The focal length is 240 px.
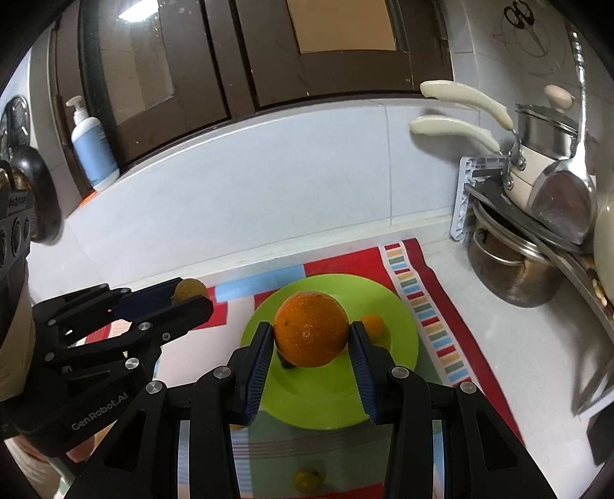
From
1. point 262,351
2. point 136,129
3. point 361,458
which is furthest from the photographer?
point 136,129

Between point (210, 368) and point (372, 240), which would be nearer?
point (210, 368)

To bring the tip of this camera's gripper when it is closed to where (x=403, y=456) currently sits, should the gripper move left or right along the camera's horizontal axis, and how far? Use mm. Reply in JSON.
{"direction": "right", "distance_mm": 22}

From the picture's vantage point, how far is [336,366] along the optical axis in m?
0.26

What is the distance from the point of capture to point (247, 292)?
380 mm

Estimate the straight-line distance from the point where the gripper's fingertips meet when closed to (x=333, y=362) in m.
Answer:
0.16

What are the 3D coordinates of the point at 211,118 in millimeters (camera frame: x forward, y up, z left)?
(294, 228, 155)

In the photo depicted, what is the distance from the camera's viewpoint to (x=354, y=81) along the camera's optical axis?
28.5 centimetres

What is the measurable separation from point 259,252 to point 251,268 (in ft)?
0.09

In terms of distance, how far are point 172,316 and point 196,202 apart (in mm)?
252

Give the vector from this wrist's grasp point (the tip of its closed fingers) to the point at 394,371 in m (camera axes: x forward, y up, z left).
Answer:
(-0.055, -0.001, -0.029)

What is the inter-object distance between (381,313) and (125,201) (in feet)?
1.39

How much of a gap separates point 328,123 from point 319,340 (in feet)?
0.91

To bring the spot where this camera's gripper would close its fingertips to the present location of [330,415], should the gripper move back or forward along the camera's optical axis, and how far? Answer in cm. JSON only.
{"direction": "forward", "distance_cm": 7.8}

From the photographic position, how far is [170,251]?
14.06 inches

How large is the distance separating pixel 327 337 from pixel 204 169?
0.947 ft

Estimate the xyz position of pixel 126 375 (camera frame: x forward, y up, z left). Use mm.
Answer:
(65, -45, 74)

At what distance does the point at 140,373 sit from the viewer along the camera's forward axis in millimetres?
70

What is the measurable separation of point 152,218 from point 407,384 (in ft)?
1.29

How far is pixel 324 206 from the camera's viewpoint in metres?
0.35

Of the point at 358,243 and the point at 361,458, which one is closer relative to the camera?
the point at 361,458

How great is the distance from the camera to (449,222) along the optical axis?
38.0 centimetres

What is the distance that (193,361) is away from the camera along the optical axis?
29.8 centimetres

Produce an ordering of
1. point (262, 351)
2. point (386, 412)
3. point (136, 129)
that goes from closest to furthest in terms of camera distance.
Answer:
point (386, 412)
point (262, 351)
point (136, 129)

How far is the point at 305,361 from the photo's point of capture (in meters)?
0.11

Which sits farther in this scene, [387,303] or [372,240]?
[372,240]

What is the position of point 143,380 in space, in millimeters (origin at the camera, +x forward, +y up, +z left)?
(70, -48, 68)
